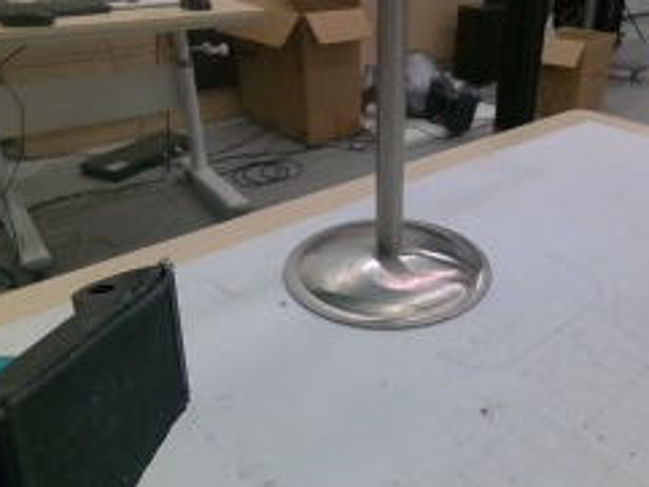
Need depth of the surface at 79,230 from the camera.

188.7 cm

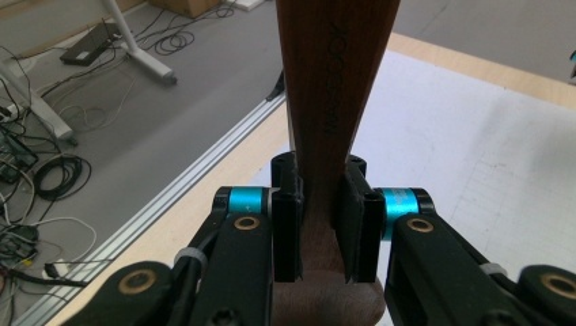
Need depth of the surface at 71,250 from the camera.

107.0 cm

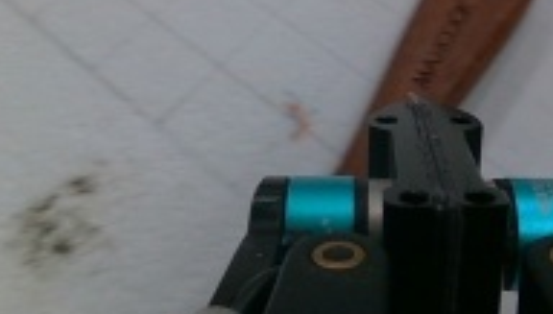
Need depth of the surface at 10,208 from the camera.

14.4 cm

